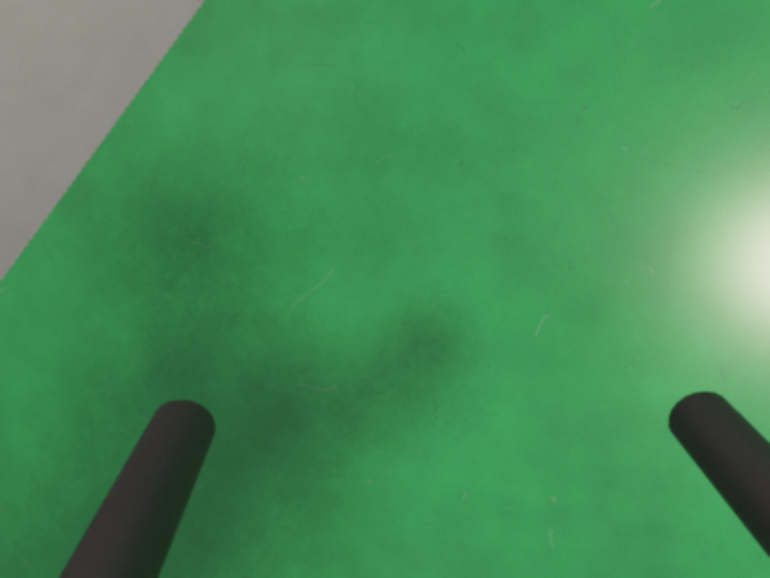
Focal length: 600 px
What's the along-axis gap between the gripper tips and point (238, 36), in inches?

Approximately 10.0 inches.

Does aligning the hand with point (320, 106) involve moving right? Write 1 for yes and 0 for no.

0

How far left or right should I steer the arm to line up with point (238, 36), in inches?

Left: 3.2 inches.

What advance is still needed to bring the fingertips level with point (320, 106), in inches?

Approximately 9.0 inches.

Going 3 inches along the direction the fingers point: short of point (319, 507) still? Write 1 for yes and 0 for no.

1

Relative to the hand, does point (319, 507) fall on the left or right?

Left.

